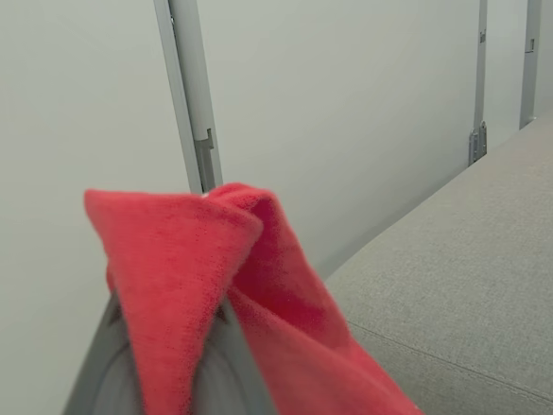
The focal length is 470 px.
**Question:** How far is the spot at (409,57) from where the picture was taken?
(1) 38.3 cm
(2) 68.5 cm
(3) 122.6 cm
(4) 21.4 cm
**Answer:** 3

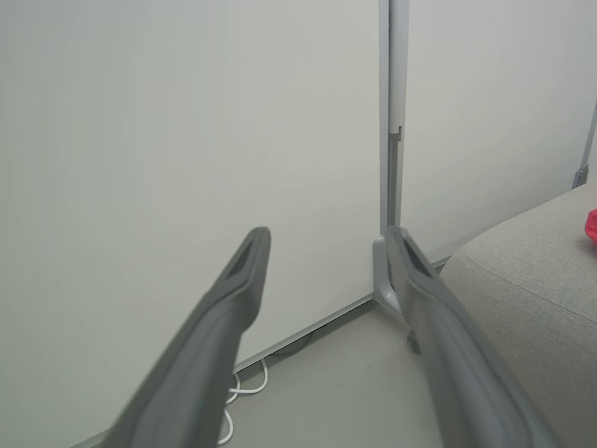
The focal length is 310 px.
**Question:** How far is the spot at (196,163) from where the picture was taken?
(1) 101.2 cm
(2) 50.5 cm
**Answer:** 2

